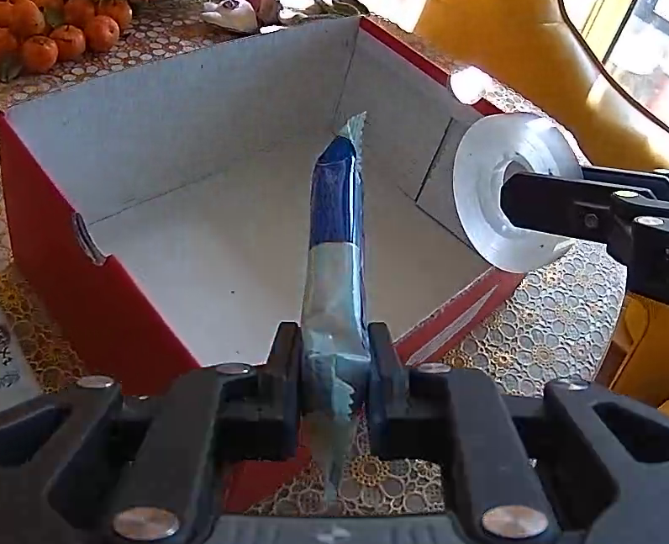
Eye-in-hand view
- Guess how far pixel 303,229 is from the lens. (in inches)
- 17.0 inches
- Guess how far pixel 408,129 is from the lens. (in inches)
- 17.9 inches
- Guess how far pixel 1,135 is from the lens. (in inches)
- 11.0 inches
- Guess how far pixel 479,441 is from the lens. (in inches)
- 3.1 inches
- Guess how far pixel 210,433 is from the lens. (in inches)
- 3.1 inches
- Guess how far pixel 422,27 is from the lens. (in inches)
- 33.3 inches
